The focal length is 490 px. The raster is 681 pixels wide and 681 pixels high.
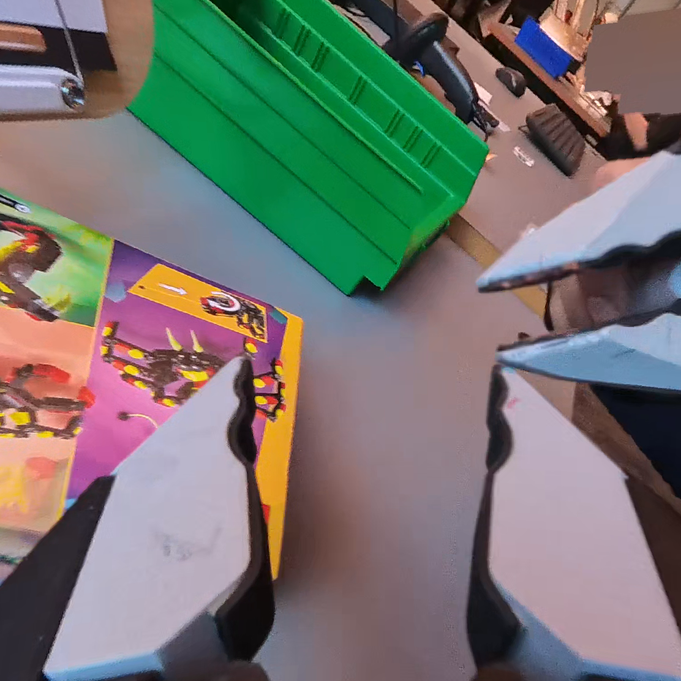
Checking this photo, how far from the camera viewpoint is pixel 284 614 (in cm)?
20.0

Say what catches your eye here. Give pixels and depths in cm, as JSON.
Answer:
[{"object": "long green plastic bin", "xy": [295, 120], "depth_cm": 33.7}, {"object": "grey tabletop", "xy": [369, 361], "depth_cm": 34.8}, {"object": "lego set box", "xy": [40, 362], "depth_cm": 17.8}]

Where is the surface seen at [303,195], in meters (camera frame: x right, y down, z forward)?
(-0.023, -0.096, 0.361)

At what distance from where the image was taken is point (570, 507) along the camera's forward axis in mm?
78

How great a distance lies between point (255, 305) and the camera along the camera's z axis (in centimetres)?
25.3

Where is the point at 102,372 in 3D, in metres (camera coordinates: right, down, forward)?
(-0.085, 0.014, 0.186)

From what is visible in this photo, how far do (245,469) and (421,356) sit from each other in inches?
11.99

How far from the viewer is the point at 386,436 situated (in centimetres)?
30.5

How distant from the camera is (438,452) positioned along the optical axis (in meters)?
0.320

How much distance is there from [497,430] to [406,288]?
35.0 cm

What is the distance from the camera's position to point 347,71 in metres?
0.509

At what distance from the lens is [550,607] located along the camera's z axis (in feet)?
0.201

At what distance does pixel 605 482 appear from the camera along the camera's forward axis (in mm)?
83
